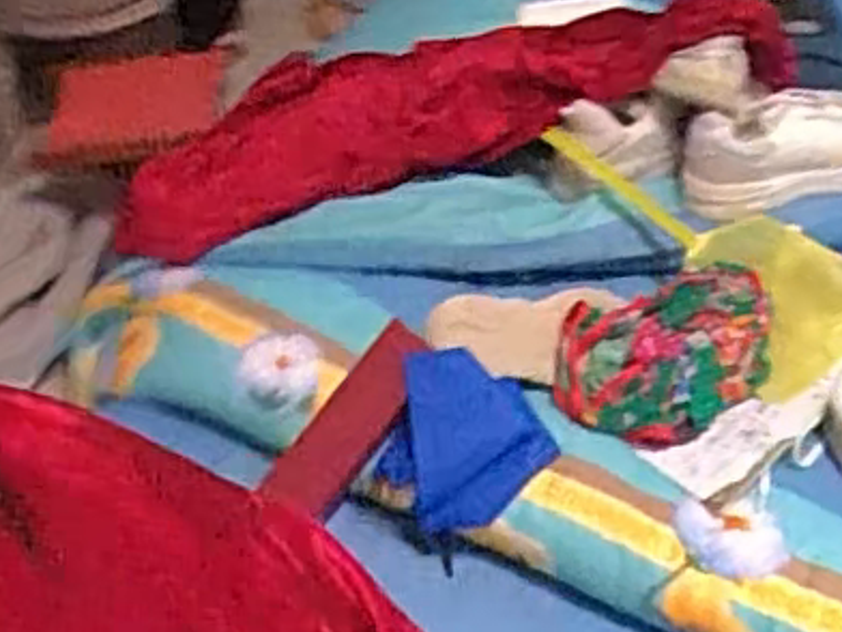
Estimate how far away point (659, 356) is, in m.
0.99
